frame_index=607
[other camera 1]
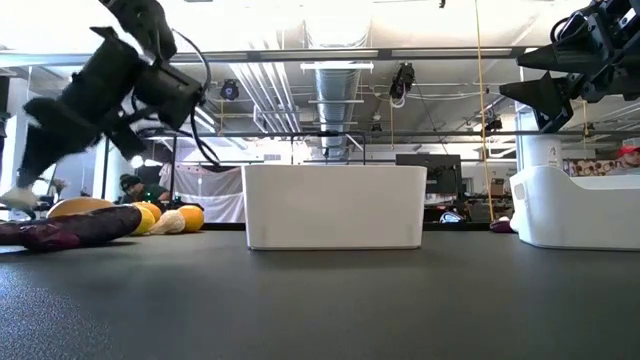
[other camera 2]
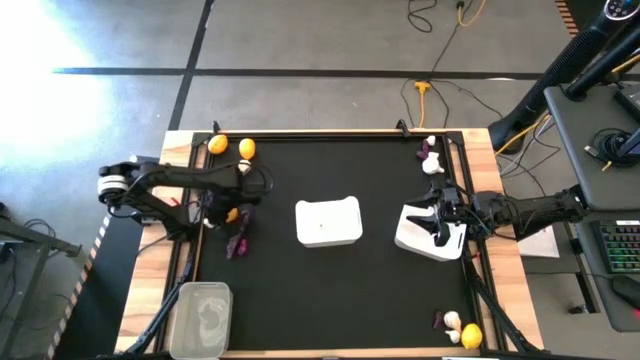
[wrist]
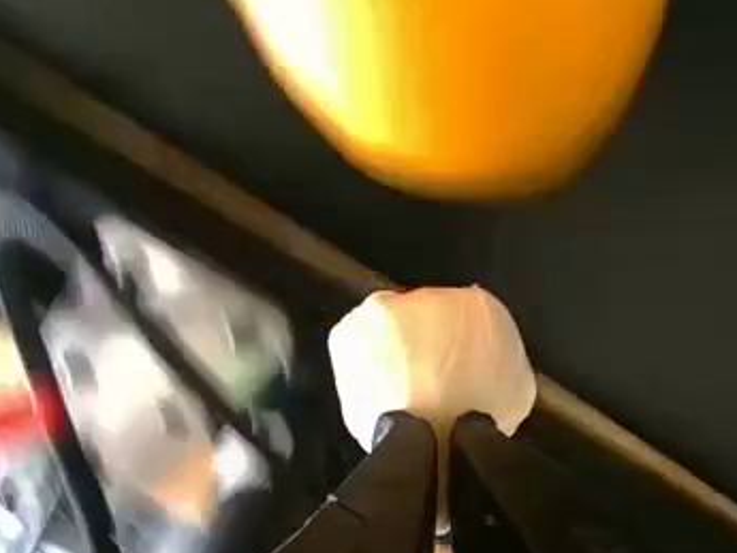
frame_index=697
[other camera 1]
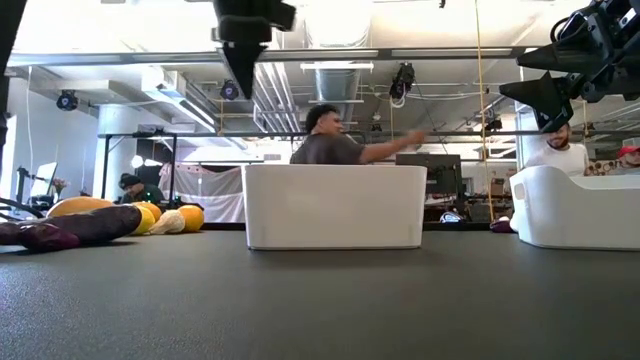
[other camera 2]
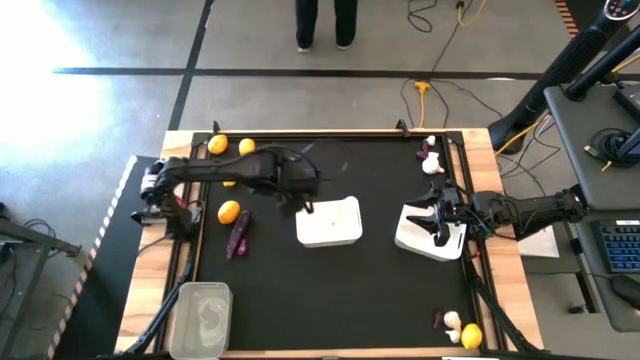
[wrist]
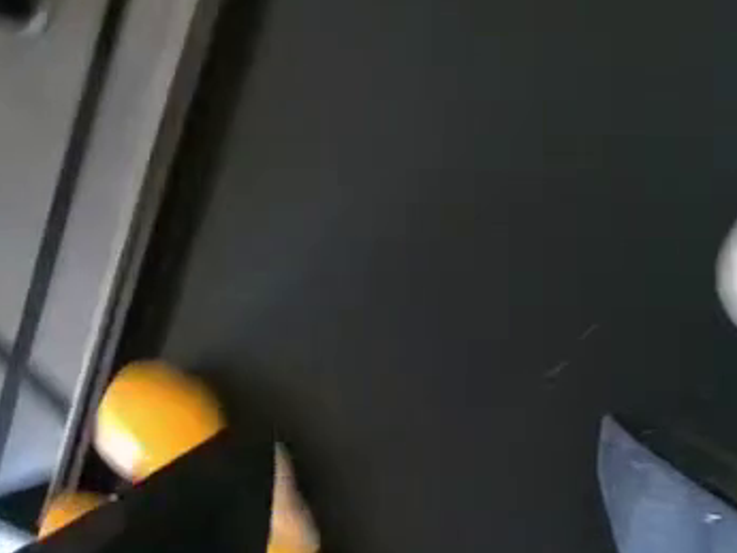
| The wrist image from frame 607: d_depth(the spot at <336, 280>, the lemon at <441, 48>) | 10cm |
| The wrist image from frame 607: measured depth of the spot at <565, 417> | 21cm |
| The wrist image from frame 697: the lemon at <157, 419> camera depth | 36cm |
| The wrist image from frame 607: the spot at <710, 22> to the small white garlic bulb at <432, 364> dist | 8cm |
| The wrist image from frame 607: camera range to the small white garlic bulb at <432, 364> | 11cm |
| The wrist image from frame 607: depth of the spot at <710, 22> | 13cm |
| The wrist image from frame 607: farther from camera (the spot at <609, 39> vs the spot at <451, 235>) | the spot at <451, 235> |
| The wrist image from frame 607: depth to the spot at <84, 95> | 16cm |
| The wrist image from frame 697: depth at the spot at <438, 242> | 32cm |
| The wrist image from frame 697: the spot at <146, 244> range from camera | 39cm |
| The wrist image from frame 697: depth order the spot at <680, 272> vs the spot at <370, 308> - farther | the spot at <370, 308> |
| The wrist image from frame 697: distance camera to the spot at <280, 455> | 37cm |
